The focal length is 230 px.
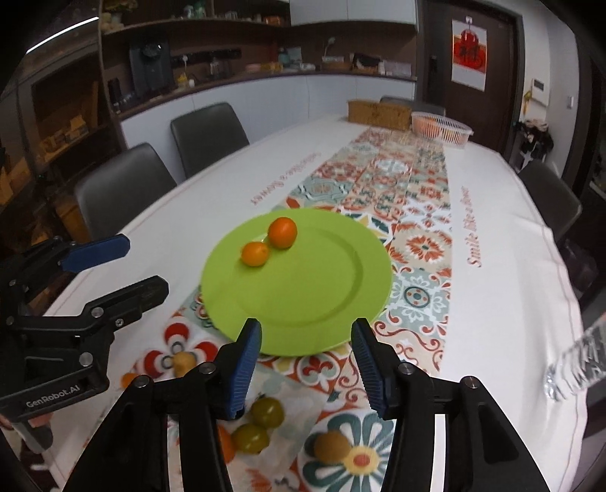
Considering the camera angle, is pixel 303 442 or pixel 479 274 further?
pixel 479 274

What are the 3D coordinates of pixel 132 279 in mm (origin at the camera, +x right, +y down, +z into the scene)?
(-270, 29, 288)

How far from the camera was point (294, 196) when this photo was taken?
411 millimetres

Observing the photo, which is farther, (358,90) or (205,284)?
(358,90)

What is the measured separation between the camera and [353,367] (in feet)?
0.64

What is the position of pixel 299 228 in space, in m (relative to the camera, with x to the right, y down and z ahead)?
(-0.011, -0.044, 0.323)

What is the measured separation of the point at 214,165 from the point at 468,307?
64.4cm

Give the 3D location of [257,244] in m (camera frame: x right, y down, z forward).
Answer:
(-0.058, -0.019, 0.271)

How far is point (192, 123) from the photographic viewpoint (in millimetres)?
832

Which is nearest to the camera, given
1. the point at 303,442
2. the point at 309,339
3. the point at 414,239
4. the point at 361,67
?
the point at 303,442

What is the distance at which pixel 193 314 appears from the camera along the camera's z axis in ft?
0.80

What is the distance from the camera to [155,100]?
672 mm

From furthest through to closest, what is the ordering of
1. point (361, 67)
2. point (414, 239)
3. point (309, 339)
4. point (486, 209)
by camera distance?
point (361, 67)
point (486, 209)
point (414, 239)
point (309, 339)

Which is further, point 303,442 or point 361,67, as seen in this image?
point 361,67

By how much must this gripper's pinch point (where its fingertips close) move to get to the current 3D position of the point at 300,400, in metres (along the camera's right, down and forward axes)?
(-0.006, 0.084, 0.047)

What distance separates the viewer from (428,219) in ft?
1.14

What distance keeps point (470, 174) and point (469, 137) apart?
1795 millimetres

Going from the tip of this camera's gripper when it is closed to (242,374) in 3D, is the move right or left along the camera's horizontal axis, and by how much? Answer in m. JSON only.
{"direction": "left", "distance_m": 0.027}

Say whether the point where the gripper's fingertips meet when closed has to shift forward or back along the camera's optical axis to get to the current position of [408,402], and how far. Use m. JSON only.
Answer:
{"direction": "back", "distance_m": 0.071}

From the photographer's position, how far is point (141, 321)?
234 millimetres

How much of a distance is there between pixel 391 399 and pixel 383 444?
13.4cm

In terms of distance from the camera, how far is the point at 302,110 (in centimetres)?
163.4

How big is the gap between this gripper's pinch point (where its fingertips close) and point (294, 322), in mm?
101

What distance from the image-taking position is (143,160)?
0.65 m

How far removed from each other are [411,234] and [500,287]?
15.9cm

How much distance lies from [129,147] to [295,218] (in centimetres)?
87.2

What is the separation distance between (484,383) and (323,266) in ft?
0.76
